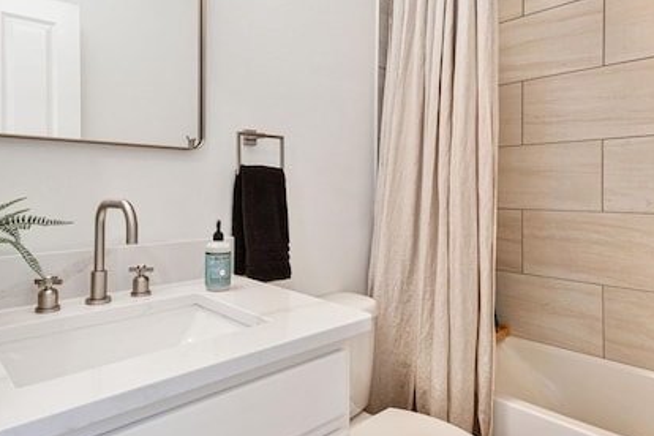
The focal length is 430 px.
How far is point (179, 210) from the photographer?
1.15m

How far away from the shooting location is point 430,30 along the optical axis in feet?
4.96

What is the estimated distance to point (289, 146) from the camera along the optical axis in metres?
1.42

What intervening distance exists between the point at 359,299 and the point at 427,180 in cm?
47

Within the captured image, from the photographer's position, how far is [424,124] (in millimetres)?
1538

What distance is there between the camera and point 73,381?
562mm

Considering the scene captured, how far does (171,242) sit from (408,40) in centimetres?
112

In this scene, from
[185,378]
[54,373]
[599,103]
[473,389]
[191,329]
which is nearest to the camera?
[185,378]

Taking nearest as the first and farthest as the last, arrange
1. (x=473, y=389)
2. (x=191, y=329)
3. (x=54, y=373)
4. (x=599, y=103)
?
(x=54, y=373)
(x=191, y=329)
(x=473, y=389)
(x=599, y=103)

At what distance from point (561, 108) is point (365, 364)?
51.4 inches

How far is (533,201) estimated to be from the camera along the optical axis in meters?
1.92

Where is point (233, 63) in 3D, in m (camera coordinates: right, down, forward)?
(-0.28, -0.46, 1.24)

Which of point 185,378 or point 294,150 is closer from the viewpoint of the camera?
point 185,378

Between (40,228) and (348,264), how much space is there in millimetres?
1039

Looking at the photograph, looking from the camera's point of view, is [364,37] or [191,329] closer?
[191,329]

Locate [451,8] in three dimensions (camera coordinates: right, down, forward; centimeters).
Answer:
(41, -70, 144)

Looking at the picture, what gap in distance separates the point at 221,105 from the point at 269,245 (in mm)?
436

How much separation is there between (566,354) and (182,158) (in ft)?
5.45

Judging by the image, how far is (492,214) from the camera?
1.40m

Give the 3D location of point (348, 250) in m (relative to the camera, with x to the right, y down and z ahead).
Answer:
(0.07, 0.12, 1.65)

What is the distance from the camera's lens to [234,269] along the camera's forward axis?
1.28 m

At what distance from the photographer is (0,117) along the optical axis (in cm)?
84

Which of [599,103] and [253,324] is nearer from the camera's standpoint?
[253,324]
